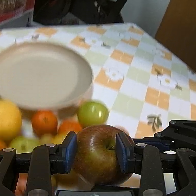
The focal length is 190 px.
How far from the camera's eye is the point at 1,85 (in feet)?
1.032

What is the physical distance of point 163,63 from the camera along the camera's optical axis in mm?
527

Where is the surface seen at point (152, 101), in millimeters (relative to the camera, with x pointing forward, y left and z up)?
(396, -114, -9)

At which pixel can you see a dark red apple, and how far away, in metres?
[99,157], 0.151 metres

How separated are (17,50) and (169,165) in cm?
37.4

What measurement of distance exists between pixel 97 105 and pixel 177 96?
231 millimetres

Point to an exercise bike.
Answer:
(82,1)

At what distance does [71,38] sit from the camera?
0.507m

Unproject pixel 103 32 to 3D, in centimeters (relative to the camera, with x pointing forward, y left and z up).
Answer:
(58.0, -1.6, 20.3)

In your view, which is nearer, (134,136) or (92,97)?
(134,136)

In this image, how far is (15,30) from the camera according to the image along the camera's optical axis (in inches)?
18.76

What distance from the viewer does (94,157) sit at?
0.497 ft

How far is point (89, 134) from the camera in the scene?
0.165 metres

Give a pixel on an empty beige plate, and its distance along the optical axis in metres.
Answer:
(41, 76), 0.364 metres

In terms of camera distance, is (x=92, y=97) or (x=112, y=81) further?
(x=112, y=81)

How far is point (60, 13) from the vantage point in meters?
1.350

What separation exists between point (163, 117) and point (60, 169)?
30.5 centimetres

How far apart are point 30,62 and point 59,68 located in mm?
61

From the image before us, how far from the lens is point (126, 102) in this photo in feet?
1.232

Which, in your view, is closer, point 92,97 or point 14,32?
point 92,97

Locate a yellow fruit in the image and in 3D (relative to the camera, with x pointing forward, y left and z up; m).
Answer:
(0,120), at (0.223, 0.122, -0.030)

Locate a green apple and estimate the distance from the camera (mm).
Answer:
[93,114], 286 mm
